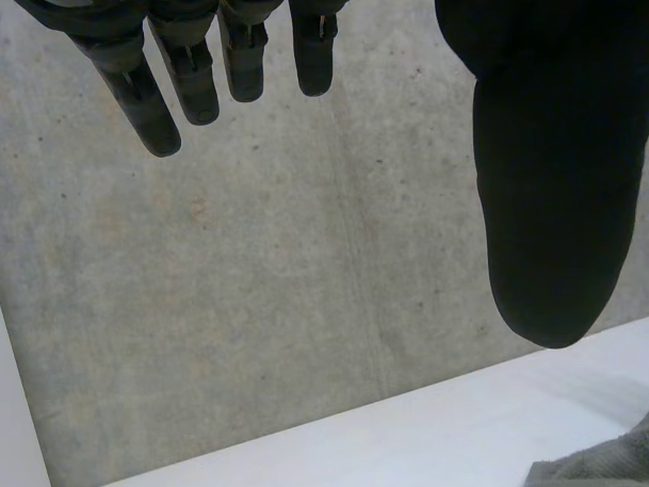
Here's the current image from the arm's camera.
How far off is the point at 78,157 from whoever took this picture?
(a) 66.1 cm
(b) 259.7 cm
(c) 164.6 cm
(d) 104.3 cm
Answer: a
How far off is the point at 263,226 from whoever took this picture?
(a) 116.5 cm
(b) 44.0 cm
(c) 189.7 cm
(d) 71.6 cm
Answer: d
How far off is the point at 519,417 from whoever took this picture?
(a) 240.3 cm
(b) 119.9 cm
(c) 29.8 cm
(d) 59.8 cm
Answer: d
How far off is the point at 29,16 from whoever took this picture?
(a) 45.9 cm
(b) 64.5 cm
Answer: b
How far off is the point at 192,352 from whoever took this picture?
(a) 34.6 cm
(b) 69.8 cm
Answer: b
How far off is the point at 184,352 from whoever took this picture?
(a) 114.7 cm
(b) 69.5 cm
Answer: b
